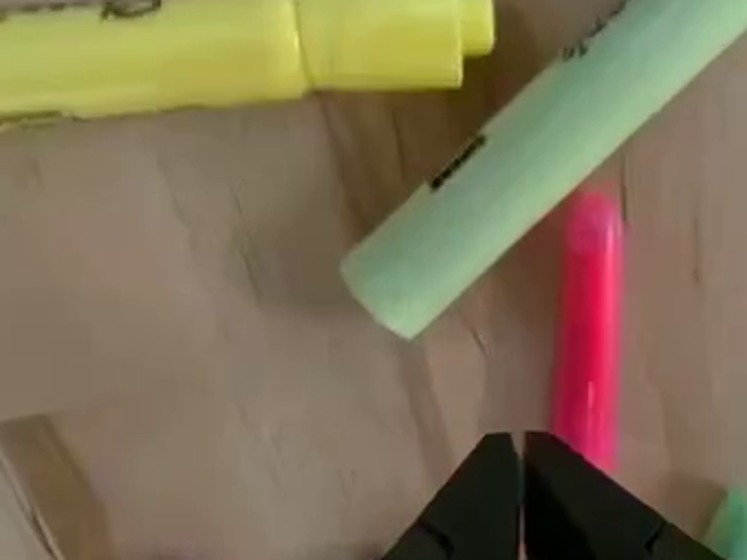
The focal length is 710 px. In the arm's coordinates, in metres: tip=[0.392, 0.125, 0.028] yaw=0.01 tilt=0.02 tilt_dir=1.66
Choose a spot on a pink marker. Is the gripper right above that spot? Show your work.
Pink marker: at (587, 329)
Going straight down, the gripper lands at: (511, 375)
Gap right in the image ≈ 0.013 m
Gap up in the image ≈ 0.011 m
Image right, in the arm's axes = (cos(yaw), sin(yaw)) = (cos(0.01), sin(0.01)) = (1.000, 0.010)
Image up, in the arm's axes = (-sin(yaw), cos(yaw)) = (-0.010, 1.000)
Move = gap right × image right + gap up × image up = 0.013 × (1.000, 0.010) + 0.011 × (-0.010, 1.000) = (0.013, 0.011) m
New position = tip + move = (0.392, 0.125) + (0.013, 0.011) = (0.405, 0.136) m
Length of the move = √(0.013² + 0.011²) = 0.017 m
Lined up (within 0.02 m)? 0.017 < 0.02, so yes
